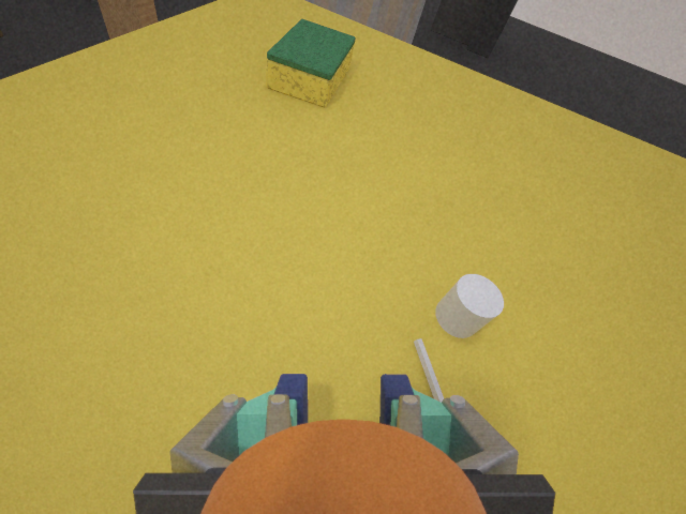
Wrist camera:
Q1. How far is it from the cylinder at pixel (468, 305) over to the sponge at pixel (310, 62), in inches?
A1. 9.4 inches.

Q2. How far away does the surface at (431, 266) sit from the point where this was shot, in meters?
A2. 0.224 meters.

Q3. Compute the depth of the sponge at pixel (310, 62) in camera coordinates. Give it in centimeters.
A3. 28.7 centimeters.

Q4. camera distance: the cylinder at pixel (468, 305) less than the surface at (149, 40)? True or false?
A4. True.

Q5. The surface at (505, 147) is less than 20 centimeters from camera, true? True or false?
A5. False.

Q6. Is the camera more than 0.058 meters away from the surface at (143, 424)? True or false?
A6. True.

